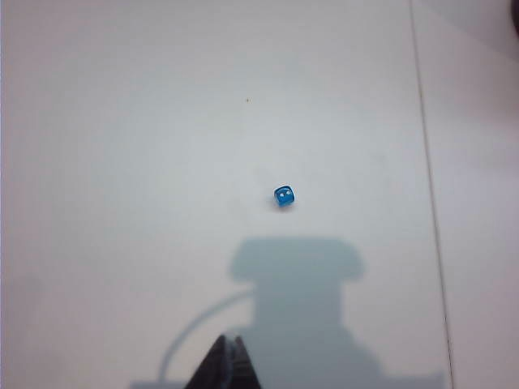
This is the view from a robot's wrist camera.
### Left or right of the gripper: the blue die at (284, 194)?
right

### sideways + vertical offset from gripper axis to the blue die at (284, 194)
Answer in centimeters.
right: 2.0, down: 5.4

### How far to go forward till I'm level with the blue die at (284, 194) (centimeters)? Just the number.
15.8

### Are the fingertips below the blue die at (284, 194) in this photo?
yes

